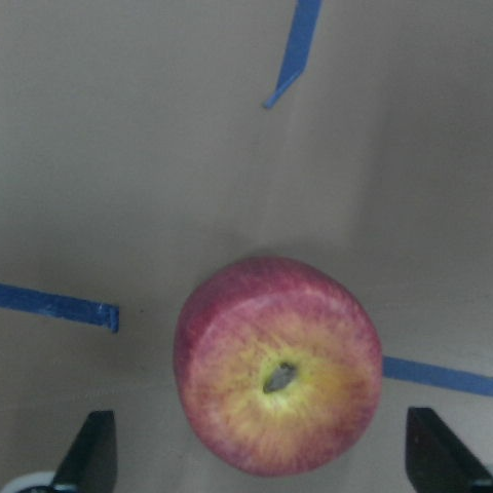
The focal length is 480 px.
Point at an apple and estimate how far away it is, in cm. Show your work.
Location: (277, 353)
Edge pixels: (174, 366), (381, 366)
Size in the image = 381 - 174 = 207 px
Physical size: about 6.8 cm
Depth = focal length * physical size / size in the image = 480 * 6.8 / 207 = 15.8 cm
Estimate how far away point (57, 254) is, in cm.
19.8
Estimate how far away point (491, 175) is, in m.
0.21
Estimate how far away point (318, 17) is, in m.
0.19
